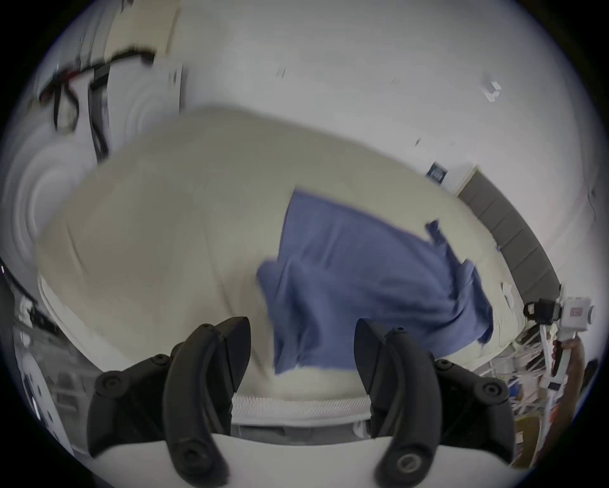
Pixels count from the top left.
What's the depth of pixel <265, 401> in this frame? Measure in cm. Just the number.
16.2
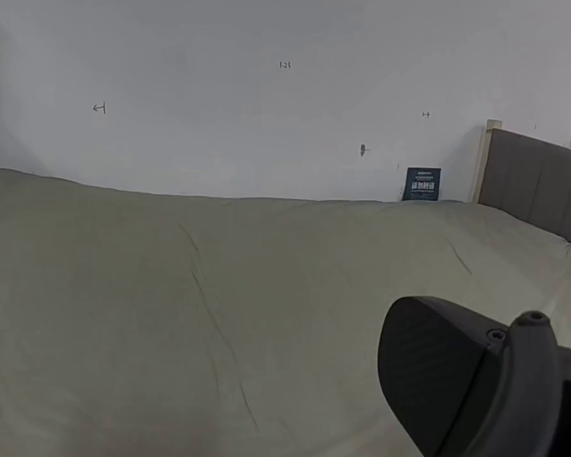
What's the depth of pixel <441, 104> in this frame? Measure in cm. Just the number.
138.3
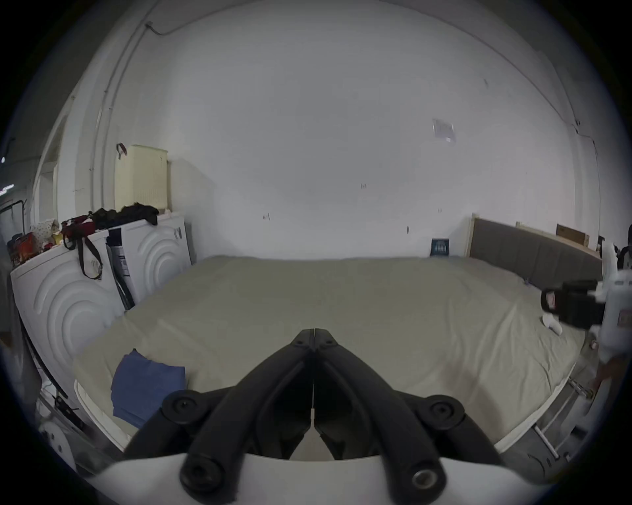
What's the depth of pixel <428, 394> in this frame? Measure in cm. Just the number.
27.5
